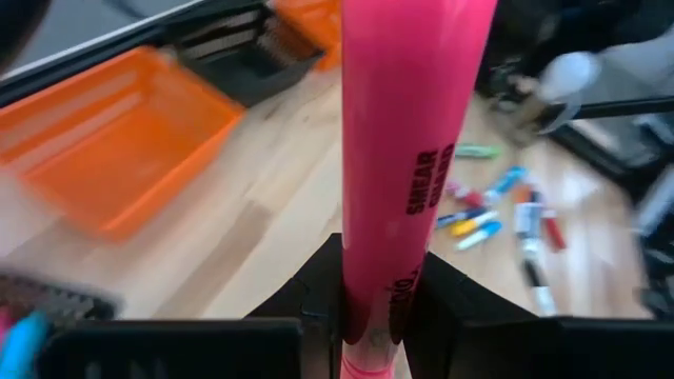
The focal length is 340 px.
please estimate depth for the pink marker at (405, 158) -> 5.1 cm
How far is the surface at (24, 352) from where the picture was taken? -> 19.4 cm
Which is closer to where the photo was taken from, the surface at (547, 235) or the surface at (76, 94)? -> The surface at (76, 94)
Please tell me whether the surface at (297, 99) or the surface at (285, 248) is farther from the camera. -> The surface at (297, 99)
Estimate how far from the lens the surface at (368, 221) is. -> 6.0 cm
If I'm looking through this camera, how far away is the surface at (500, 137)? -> 57.7 cm
